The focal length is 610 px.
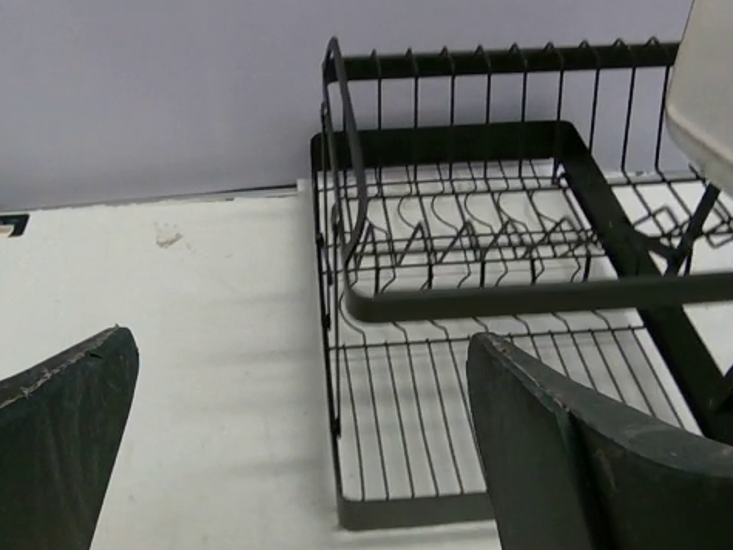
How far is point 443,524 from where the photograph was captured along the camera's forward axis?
1.358 ft

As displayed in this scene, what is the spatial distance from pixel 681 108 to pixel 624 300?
0.514 feet

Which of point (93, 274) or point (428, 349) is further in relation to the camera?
point (93, 274)

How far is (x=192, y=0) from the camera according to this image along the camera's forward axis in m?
0.523

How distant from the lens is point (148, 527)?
41.8cm

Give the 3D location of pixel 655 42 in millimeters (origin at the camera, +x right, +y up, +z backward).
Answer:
(190, 154, -413)

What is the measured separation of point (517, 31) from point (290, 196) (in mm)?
280

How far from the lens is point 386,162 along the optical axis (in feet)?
2.222

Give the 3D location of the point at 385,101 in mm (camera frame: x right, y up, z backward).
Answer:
(19, 181, -634)

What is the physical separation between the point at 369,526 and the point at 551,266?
308mm

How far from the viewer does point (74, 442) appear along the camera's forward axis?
0.363 ft

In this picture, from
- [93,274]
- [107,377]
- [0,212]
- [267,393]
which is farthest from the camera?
[0,212]

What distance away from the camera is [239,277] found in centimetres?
57.6

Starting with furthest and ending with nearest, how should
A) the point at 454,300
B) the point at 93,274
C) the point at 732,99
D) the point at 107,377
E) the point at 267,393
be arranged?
1. the point at 93,274
2. the point at 267,393
3. the point at 732,99
4. the point at 454,300
5. the point at 107,377

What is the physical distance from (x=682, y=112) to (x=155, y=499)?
1.411ft

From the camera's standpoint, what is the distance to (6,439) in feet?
0.284

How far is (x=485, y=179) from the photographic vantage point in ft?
2.195

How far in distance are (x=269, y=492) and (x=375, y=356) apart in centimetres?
13.9

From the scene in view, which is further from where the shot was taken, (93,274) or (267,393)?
(93,274)

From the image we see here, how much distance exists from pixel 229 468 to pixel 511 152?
45.5 centimetres

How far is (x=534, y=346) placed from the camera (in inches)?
20.83

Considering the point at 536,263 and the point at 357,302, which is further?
the point at 536,263

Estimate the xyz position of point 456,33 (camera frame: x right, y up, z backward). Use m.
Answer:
(0.085, 0.232, -0.589)
